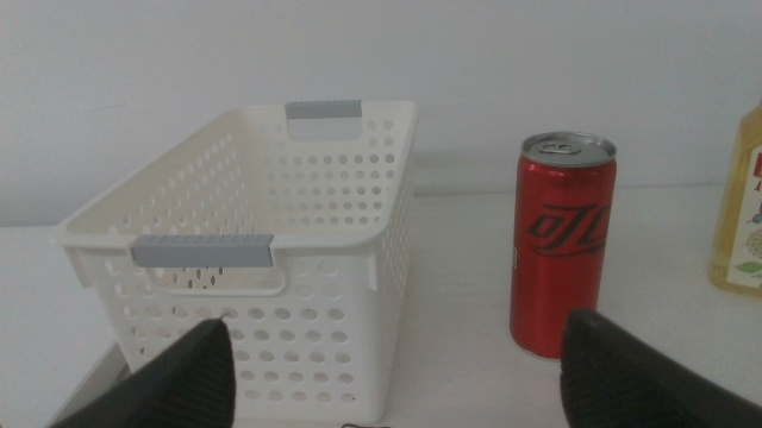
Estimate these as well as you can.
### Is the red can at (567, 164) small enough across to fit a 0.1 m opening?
Yes

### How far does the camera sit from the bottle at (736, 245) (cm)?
40.6 cm from the camera.

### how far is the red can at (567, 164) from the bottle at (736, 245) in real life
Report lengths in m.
The distance is about 0.199 m.

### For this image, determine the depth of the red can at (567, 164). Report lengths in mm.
It's about 302 mm away.

